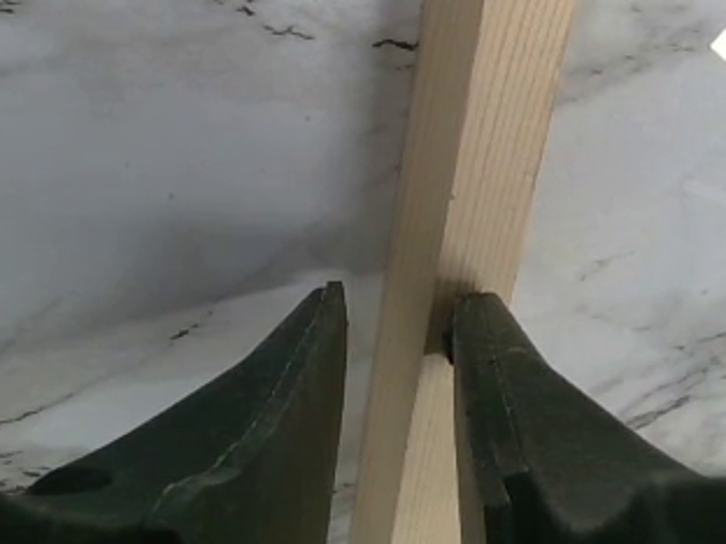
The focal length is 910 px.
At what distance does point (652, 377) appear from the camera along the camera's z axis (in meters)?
0.211

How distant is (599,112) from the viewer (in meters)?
0.162

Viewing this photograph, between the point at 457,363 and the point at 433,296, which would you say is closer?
the point at 457,363

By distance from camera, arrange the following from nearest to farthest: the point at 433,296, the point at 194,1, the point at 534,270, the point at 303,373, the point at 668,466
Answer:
the point at 668,466, the point at 303,373, the point at 194,1, the point at 433,296, the point at 534,270

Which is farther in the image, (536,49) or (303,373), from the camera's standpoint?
(536,49)

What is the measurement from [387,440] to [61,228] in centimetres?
7.0

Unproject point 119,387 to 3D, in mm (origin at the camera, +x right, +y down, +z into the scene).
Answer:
(-41, 19, 162)

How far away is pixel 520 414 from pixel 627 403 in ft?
0.427

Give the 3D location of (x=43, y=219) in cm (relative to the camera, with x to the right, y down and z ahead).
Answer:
(-4.7, -0.8, 14.0)

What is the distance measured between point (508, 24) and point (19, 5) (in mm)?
66

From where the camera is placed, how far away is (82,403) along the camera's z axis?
0.531ft

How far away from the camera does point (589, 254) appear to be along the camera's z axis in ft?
0.596

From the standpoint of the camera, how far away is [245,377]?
10.6 cm

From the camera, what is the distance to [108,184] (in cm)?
14.0

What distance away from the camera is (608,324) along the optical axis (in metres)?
0.195

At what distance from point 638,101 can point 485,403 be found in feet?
0.291

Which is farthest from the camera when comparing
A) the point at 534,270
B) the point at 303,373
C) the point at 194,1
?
the point at 534,270

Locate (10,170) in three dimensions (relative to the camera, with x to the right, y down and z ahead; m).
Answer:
(-0.050, -0.015, 0.134)

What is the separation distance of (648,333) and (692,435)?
0.147 feet

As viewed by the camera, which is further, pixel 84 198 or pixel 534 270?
pixel 534 270

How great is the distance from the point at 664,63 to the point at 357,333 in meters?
0.076

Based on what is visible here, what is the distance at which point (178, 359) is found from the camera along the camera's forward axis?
6.42 inches

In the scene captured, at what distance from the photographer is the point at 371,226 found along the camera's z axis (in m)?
0.160
